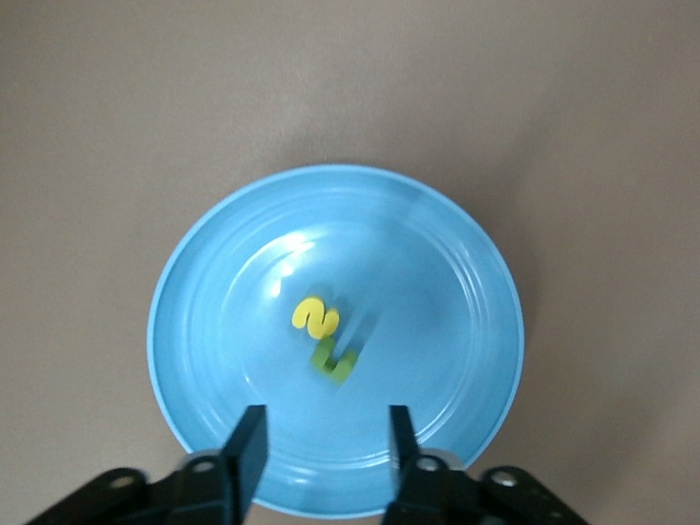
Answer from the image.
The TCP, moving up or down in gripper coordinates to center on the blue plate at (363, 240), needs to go 7.1 centimeters up.
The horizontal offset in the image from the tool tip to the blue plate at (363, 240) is 1.6 centimeters to the right.
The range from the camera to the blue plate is 22.6 centimeters.
